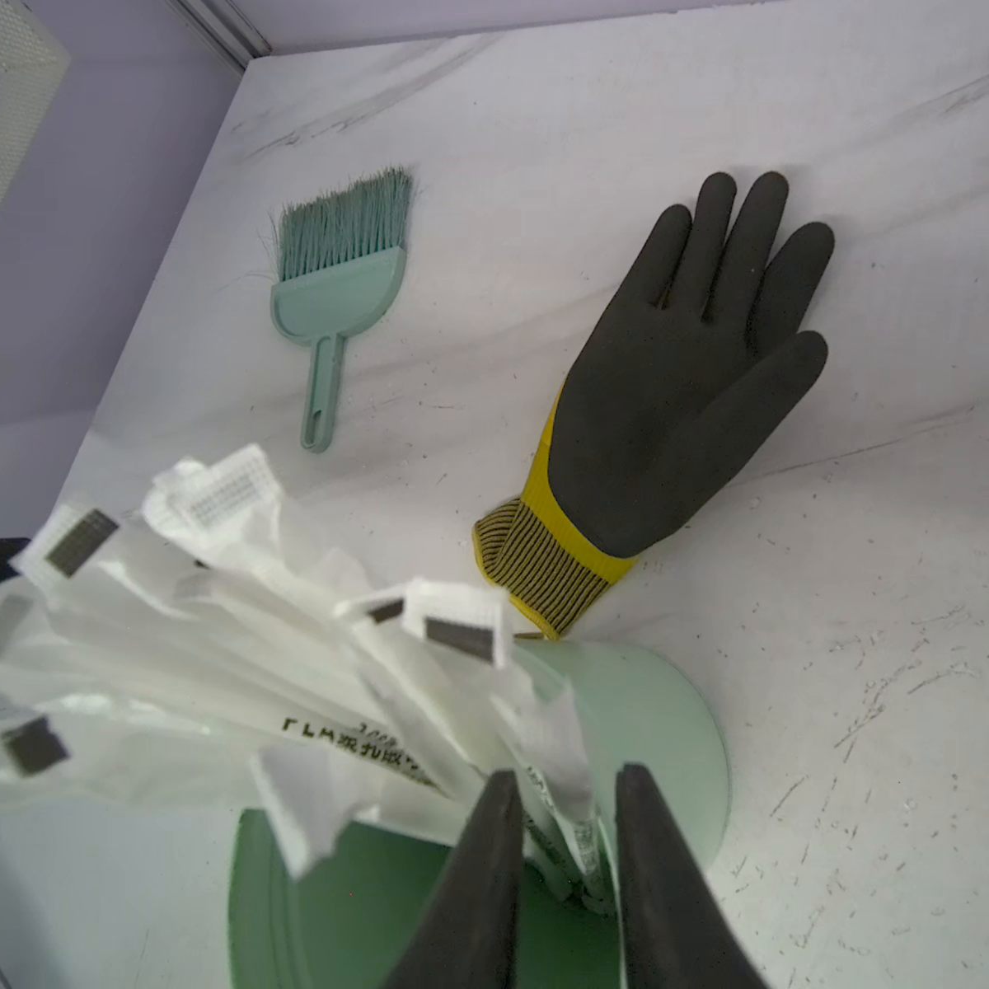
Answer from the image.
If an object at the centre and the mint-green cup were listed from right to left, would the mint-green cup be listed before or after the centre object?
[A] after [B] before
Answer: A
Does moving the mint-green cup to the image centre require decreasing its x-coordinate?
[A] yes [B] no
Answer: B
